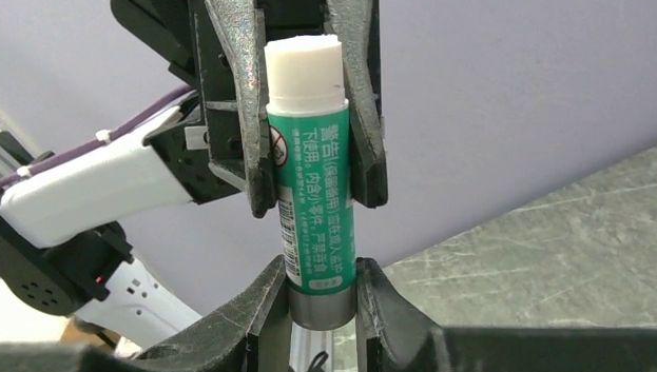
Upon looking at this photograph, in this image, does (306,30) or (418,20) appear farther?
(418,20)

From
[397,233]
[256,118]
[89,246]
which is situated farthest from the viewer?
[397,233]

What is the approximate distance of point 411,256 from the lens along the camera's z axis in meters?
0.770

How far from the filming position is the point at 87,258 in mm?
426

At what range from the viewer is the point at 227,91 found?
0.556ft

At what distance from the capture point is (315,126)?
0.341ft

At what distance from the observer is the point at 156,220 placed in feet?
2.573

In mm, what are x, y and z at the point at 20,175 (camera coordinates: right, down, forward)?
(-252, -8, 382)

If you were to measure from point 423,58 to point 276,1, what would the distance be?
50.9 cm

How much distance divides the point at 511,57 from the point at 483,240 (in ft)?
0.904

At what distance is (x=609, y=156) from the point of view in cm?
70.5

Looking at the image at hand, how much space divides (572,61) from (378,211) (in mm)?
360

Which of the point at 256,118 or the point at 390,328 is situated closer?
the point at 390,328

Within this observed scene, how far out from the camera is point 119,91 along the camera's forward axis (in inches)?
27.36

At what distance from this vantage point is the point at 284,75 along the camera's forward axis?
0.336ft

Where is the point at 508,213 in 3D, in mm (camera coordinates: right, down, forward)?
(291, 44, 726)

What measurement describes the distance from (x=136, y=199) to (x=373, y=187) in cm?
27.5

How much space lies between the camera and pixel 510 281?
617mm

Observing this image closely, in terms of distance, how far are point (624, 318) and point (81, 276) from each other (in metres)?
0.564

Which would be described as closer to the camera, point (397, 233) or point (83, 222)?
point (83, 222)

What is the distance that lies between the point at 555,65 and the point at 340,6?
59.7 centimetres

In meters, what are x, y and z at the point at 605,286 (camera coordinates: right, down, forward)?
(0.336, 0.121, 0.534)

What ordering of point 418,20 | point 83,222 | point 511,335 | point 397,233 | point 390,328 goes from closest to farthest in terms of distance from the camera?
point 511,335
point 390,328
point 83,222
point 418,20
point 397,233
